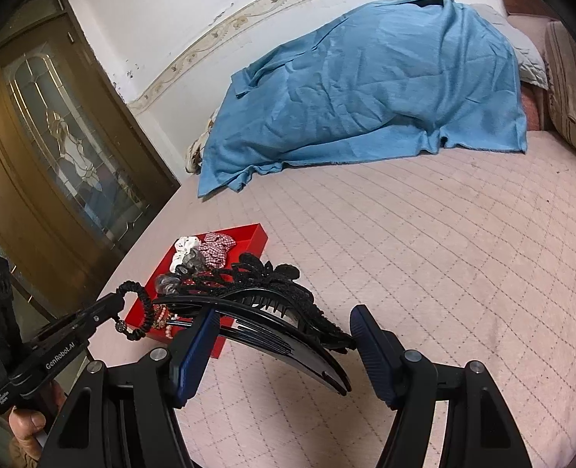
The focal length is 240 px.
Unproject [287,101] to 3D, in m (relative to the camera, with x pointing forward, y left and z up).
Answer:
(0.568, -0.001, 0.355)

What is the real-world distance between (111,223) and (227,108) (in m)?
0.799

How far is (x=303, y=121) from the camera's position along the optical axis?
1.786 ft

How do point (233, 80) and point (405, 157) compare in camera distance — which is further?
point (233, 80)

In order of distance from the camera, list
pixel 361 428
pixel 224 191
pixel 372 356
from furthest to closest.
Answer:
pixel 224 191 → pixel 361 428 → pixel 372 356

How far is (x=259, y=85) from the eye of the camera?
0.718 metres

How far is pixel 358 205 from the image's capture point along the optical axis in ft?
1.272

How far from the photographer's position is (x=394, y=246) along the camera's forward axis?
0.973ft

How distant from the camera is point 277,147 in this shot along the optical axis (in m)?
0.613

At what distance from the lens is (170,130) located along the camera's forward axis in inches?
45.08

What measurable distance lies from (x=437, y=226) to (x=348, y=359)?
214 millimetres

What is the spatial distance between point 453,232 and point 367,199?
0.532 feet

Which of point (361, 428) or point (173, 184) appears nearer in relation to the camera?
point (361, 428)

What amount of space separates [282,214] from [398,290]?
278 mm

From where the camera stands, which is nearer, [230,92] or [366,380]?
[366,380]

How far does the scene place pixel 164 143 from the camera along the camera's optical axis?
1190 mm

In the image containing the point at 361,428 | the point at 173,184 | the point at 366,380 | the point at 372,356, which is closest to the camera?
the point at 372,356

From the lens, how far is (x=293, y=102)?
0.545 meters

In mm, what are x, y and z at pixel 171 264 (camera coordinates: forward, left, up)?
(437, 235, -60)

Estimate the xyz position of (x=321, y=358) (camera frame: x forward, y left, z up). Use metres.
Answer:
(0.100, -0.016, -0.058)

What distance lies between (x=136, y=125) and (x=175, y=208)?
0.729 meters

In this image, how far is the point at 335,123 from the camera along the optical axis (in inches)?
20.27

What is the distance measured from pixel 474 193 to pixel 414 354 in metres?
0.351
